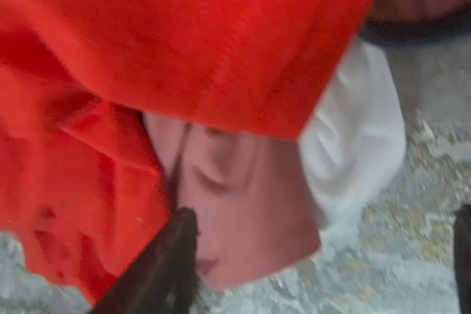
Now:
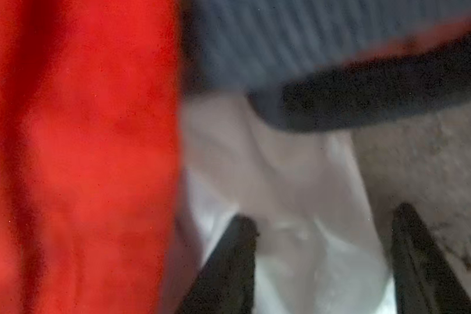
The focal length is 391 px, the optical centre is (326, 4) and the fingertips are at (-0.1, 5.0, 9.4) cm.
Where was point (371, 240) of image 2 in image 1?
[398, 124]
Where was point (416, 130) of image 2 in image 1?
[425, 66]
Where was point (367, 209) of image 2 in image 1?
[398, 106]
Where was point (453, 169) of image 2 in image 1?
[445, 87]
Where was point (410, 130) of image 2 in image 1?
[422, 67]
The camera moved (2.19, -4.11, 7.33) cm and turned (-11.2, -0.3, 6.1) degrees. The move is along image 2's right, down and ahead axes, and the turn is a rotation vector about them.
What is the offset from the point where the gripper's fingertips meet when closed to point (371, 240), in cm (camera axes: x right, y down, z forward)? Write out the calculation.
Match in image 1: (398, 124)
Lens distortion: small
With the camera's turn undone = (398, 124) rotated by (11.2, 0.3, -6.1) degrees = (405, 36)
Parallax in y = 36 - 240 = -204 px
Pixels from centre = 36 - 4 = 32 px
Depth = (focal length × move down - pixels from centre × move ahead) / parallax = (391 × (-4.11) - 32 × 7.33) / (-204) = (-1607.01 - 234.56) / (-204) = -1841.57 / (-204) = 9.0 cm
Right of the camera ≈ 1.0 cm
Down from the camera ≈ 5.1 cm
Offset = (right, down, depth) - fingertips = (1.0, 5.1, 9.0) - (-0.1, 5.0, 9.4) = (1.1, 0.1, -0.4) cm
Would the fingertips close on that exact spot? yes
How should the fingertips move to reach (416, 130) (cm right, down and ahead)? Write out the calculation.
Match in image 1: (425, 66)
Lens distortion: small
With the camera's turn undone = (425, 66) rotated by (11.2, 0.3, -6.1) degrees = (428, -22)
Parallax in y = -22 - 130 = -152 px
Pixels from centre = -22 - 4 = -26 px
Depth = (focal length × move down - pixels from centre × move ahead) / parallax = (391 × (-4.11) - (-26) × 7.33) / (-152) = (-1607.01 - (-190.58)) / (-152) = -1416.43 / (-152) = 9.3 cm
Right of the camera ≈ 2.2 cm
Down from the camera ≈ 2.8 cm
Offset = (right, down, depth) - fingertips = (2.2, 2.8, 9.3) - (-0.1, 5.0, 9.4) = (2.3, -2.2, -0.1) cm
Would the fingertips close on that exact spot? no
